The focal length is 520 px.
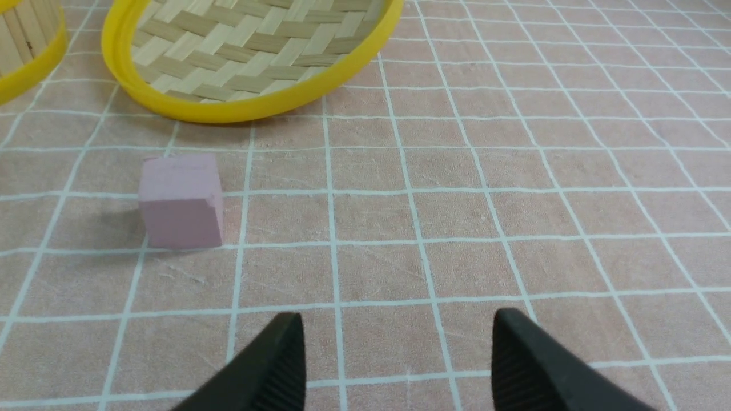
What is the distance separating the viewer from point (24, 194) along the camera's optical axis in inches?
11.26

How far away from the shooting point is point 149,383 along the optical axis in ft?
0.710

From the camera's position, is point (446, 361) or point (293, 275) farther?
point (293, 275)

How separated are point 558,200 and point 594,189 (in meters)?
0.029

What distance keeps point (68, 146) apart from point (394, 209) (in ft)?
0.661

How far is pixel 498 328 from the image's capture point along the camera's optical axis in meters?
0.111

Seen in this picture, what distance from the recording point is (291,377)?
102 mm

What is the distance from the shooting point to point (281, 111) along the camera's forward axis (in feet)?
1.075

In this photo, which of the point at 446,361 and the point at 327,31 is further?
the point at 327,31

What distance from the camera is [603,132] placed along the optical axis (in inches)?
14.74

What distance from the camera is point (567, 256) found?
11.28 inches

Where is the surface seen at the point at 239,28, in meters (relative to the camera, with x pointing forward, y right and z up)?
(0.401, -0.106, 0.144)

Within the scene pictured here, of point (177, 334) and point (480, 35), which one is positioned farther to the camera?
point (480, 35)

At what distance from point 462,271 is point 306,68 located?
0.177 m

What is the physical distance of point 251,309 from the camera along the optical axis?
0.245 m

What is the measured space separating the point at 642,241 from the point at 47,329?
308mm

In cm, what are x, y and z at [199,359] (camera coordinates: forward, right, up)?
(22.6, -7.7, -6.3)
